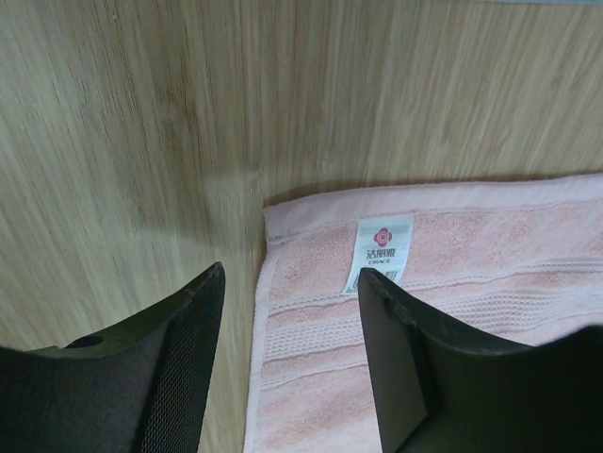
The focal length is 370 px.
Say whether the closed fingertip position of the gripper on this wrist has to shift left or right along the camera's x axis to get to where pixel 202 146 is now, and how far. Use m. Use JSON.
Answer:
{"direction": "left", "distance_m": 0.032}

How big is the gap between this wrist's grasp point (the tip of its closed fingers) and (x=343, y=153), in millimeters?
53

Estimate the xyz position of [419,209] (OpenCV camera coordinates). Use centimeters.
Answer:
(5.8, -0.9, 18.3)

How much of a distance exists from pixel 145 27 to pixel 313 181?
0.261ft

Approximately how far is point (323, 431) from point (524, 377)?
0.28m

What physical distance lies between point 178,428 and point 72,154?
91 millimetres

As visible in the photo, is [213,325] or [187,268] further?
[187,268]

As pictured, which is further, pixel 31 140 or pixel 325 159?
pixel 325 159

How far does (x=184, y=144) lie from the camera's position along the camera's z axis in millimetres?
129

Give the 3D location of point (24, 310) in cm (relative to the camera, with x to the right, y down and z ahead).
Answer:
(-11.1, 3.3, 14.7)

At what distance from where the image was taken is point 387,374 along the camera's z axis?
0.10m

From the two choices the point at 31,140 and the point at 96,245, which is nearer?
the point at 31,140

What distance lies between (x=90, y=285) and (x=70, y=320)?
2.2 centimetres

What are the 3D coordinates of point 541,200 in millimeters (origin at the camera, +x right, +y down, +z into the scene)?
(137, -16, 209)

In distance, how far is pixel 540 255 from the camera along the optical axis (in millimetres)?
242

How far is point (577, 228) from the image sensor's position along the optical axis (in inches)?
9.37

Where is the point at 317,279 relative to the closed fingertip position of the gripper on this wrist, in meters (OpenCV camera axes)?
(0.011, 0.008, 0.040)

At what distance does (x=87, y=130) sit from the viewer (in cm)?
11.7

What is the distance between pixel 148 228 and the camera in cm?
14.3

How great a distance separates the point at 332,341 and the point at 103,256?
5.44 inches

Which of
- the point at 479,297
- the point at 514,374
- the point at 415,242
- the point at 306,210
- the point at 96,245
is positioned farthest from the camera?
the point at 479,297

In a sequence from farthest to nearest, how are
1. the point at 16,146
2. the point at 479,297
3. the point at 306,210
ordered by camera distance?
the point at 479,297 → the point at 306,210 → the point at 16,146

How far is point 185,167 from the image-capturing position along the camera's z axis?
134 millimetres

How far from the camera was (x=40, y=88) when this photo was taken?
10.7 cm

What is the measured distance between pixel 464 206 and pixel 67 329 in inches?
7.75

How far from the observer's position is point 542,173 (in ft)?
0.65

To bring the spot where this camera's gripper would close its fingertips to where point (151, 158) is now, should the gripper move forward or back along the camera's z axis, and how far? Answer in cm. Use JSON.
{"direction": "back", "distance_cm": 2.1}
